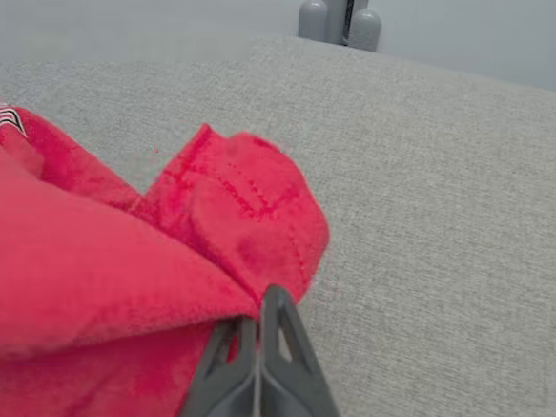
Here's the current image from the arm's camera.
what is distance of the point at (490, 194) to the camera 238 mm.
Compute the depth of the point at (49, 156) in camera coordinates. 222 mm.
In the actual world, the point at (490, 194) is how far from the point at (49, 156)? 215 mm.
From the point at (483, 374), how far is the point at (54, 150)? 211 mm.
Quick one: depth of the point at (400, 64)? 344 mm.
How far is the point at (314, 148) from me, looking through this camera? 253 mm.
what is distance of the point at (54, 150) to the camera 225 mm.
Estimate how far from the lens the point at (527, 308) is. 190 mm.
